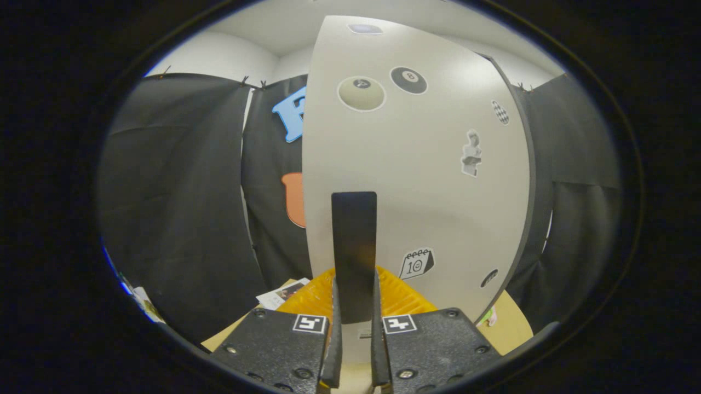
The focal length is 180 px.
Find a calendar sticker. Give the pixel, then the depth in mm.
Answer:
(417, 264), 176 mm

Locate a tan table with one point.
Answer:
[515,328]

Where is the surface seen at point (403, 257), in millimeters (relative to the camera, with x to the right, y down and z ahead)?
(49, 63, 173)

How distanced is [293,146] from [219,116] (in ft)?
1.899

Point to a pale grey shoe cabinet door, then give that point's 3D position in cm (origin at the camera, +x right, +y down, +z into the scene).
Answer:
(438, 181), at (8.3, -2.6, 16.6)

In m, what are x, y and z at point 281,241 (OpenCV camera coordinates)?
(-0.435, 0.252, 0.970)

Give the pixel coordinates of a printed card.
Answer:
(282, 294)

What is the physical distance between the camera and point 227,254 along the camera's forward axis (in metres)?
0.840

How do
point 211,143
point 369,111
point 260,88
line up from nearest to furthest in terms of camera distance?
point 369,111 < point 211,143 < point 260,88

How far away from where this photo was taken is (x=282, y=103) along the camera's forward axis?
890 mm

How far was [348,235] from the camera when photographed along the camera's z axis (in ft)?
0.400

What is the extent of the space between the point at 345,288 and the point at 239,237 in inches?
42.66

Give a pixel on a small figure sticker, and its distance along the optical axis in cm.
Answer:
[470, 152], 16.5 cm

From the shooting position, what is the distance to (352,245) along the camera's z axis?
0.123 meters

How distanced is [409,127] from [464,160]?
7.4cm

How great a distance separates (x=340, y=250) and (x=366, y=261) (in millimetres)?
21

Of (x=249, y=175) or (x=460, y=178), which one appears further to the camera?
(x=249, y=175)

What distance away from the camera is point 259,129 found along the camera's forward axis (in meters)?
0.926

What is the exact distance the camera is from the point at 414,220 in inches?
6.64

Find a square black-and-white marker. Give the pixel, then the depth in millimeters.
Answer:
(310, 322), 64 millimeters

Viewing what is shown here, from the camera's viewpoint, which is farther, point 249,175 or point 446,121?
point 249,175

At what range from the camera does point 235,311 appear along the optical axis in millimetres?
816

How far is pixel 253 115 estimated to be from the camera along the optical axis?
36.14 inches
